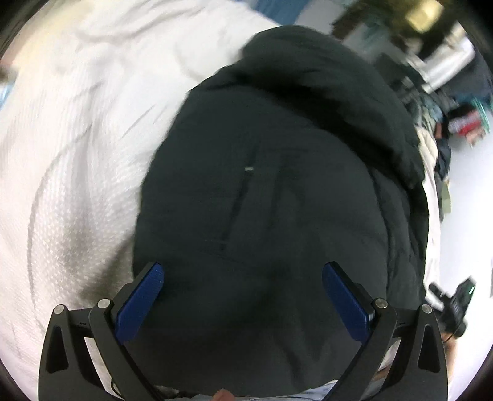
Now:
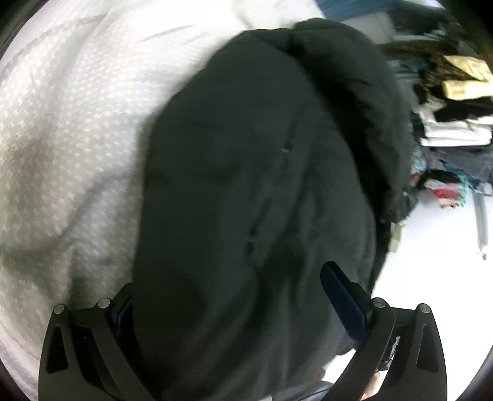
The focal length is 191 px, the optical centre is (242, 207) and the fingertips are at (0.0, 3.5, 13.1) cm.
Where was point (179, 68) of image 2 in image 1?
[156, 143]
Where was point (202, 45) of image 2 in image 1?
[167, 117]
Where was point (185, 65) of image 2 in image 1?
[159, 139]
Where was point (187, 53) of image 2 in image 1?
[158, 129]
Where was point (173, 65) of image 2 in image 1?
[151, 144]
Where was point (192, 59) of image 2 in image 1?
[163, 132]
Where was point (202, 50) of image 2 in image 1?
[168, 120]
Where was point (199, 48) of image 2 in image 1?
[166, 120]
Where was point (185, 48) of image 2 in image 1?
[156, 126]
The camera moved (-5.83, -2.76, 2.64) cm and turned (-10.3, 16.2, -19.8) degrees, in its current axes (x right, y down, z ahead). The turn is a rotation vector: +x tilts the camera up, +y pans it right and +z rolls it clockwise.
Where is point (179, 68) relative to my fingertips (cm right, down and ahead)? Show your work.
In image 1: (156, 143)
Lens distortion: noticeable, but triangulation still works here
Without the rotation = (156, 143) rotated by (10.3, -16.2, 19.8) degrees = (110, 40)
Parallax in x = 110 − 179 = -69 px
Pixels from centre = 110 − 242 = -132 px
Depth = (focal length × move right − pixels from centre × move ahead) ÷ parallax = (191 × (-5.83) − (-132) × 2.64) ÷ (-69) = (-1113.53 − (-348.48)) ÷ (-69) = -765.05 ÷ (-69) = 11.1 cm
Right of the camera ≈ -4.8 cm
Down from the camera ≈ -10.6 cm
From the fingertips = (right, down, depth) − fingertips = (-4.8, -10.6, 11.1) − (0.0, 3.5, 13.1) = (-4.8, -14.1, -2.0) cm
Would closing now pinch that exact spot? no
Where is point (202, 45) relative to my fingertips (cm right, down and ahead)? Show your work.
In image 1: (167, 117)
Lens distortion: noticeable, but triangulation still works here
Without the rotation = (167, 117) rotated by (10.3, -16.2, 19.8) degrees = (136, 13)
Parallax in x = 136 − 202 = -66 px
Pixels from centre = 136 − 242 = -106 px
Depth = (focal length × move right − pixels from centre × move ahead) ÷ parallax = (191 × (-5.83) − (-106) × 2.64) ÷ (-66) = (-1113.53 − (-279.84)) ÷ (-66) = -833.69 ÷ (-66) = 12.6 cm
Right of the camera ≈ -3.7 cm
Down from the camera ≈ -15.0 cm
From the fingertips = (right, down, depth) − fingertips = (-3.7, -15.0, 12.6) − (0.0, 3.5, 13.1) = (-3.7, -18.5, -0.5) cm
Would closing now pinch that exact spot? no
